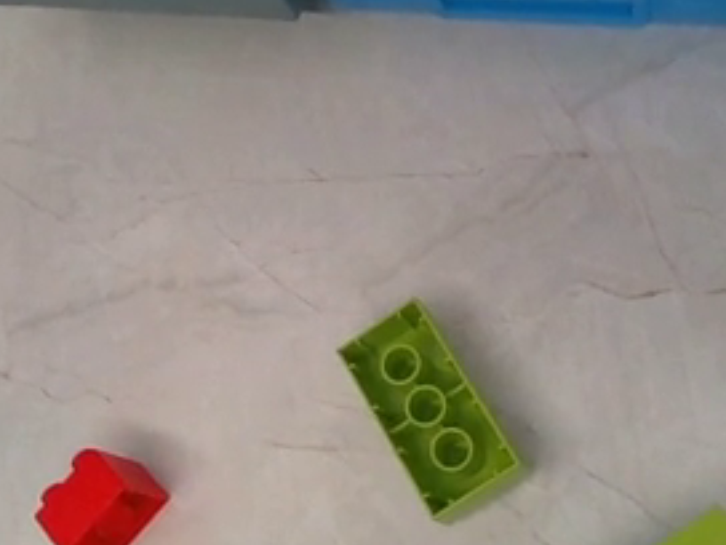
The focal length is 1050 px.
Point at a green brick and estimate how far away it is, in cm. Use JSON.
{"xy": [447, 439], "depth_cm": 32.3}
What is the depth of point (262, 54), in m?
0.42
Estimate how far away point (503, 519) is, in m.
0.33
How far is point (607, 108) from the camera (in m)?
0.36
